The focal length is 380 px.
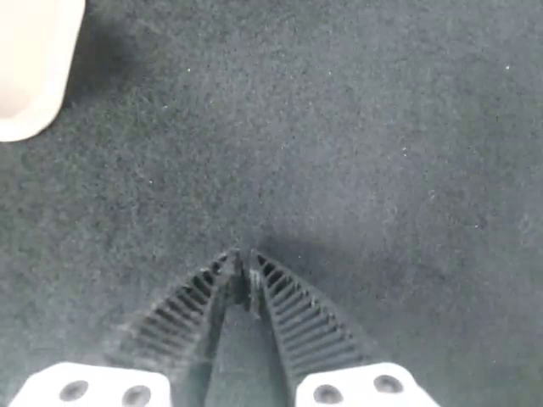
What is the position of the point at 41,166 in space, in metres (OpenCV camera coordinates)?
(-0.081, -0.013, 0.129)

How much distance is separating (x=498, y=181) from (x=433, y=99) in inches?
1.75

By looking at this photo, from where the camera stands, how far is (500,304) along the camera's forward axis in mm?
157

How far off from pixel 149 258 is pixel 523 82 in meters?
0.172

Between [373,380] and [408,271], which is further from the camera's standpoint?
[408,271]

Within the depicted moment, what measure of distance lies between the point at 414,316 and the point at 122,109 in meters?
0.133

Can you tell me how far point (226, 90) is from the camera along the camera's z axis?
14.3 cm

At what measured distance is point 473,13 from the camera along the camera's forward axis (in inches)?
6.57

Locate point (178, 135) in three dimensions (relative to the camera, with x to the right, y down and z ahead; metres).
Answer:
(-0.037, -0.025, 0.138)

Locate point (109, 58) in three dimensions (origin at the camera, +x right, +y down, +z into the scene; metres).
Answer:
(-0.061, -0.052, 0.137)

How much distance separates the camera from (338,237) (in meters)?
0.146

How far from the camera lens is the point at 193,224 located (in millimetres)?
137

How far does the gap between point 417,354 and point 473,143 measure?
0.089 meters

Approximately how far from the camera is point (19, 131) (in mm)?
127

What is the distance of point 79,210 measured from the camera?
0.427 feet

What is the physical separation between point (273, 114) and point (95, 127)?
0.207 feet

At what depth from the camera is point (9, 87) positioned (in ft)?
0.417

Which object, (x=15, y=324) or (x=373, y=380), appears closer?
(x=373, y=380)

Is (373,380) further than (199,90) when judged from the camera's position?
No

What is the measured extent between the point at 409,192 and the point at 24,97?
0.143 meters

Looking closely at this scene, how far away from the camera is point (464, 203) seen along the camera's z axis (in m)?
0.158
